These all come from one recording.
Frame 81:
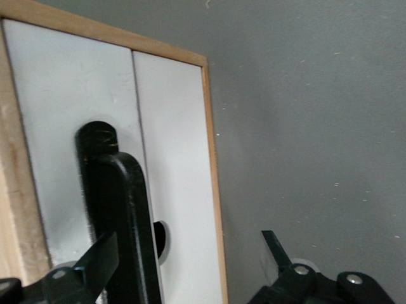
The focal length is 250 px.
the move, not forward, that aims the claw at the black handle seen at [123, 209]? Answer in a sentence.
Move 1.5 inches to the left and 1.2 inches up.

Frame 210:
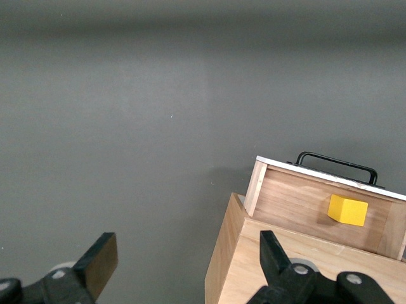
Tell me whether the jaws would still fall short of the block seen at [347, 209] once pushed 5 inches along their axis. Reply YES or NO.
YES.

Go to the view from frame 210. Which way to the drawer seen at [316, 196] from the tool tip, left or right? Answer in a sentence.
It's right for the drawer seen at [316, 196].

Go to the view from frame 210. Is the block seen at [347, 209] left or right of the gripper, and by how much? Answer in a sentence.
It's 11.3 inches to the right.

